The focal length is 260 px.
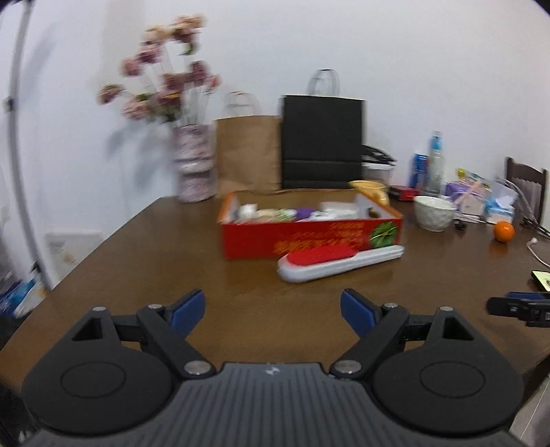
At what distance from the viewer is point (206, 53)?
69.5 centimetres

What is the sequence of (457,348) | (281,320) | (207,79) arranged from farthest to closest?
(207,79) → (281,320) → (457,348)

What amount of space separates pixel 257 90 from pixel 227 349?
2.526 feet

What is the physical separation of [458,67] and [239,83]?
88.9 centimetres

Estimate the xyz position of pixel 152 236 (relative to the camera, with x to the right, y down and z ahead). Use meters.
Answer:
(-0.274, 0.016, 0.530)

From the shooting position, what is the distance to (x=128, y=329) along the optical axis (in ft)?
0.27

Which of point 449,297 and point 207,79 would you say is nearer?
point 449,297

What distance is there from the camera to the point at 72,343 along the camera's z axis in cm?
5.6

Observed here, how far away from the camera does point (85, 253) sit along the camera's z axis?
3.144 feet

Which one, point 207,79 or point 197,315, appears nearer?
point 197,315

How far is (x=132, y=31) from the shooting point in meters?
0.63

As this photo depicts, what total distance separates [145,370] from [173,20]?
3.378ft

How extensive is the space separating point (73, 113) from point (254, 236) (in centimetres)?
98.3

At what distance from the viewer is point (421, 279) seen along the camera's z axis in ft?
1.21

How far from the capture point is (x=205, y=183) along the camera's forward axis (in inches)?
30.82

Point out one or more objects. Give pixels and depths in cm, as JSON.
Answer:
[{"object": "red cardboard box", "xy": [309, 236], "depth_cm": 42.5}]

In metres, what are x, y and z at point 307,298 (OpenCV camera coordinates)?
(0.046, 0.094, 0.340)

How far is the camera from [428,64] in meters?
0.70
